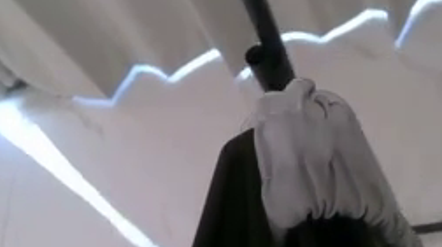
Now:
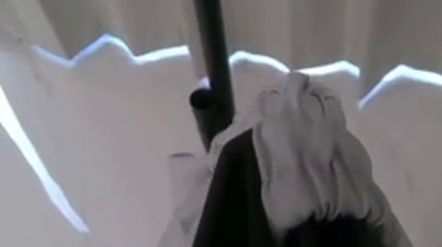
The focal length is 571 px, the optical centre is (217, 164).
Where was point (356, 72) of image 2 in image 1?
[384, 15]
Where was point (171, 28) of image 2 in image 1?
[193, 38]
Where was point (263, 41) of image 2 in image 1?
[285, 18]
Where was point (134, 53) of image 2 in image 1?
[166, 73]
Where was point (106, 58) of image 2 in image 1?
[141, 87]
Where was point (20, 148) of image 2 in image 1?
[92, 192]
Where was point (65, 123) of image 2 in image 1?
[125, 156]
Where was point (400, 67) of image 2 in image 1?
out of view
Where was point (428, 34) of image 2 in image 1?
out of view
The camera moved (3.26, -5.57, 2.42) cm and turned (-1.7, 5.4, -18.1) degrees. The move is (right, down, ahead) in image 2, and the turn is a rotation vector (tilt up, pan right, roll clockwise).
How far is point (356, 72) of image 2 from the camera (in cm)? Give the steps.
Same point in image 1: (384, 15)
Lens distortion: small
Corrected for the turn = (384, 15) rotated by (1.7, -5.4, 18.1) degrees = (368, 51)
Parallax in y = 51 - 72 = -21 px
Pixels from centre = 51 - 164 = -113 px
Depth = (focal length × move down - pixels from centre × move ahead) / parallax = (571 × (-5.57) - (-113) × 2.42) / (-21) = (-3180.47 - (-273.46)) / (-21) = -2907.01 / (-21) = 138.4 cm
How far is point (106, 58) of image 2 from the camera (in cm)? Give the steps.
Same point in image 1: (141, 87)
Lens distortion: small
Corrected for the turn = (141, 87) rotated by (1.7, -5.4, 18.1) degrees = (117, 40)
Parallax in y = 40 - 58 = -18 px
Pixels from centre = 40 - 164 = -124 px
Depth = (focal length × move down - pixels from centre × move ahead) / parallax = (571 × (-5.57) - (-124) × 2.42) / (-18) = (-3180.47 - (-300.08)) / (-18) = -2880.39 / (-18) = 160.0 cm
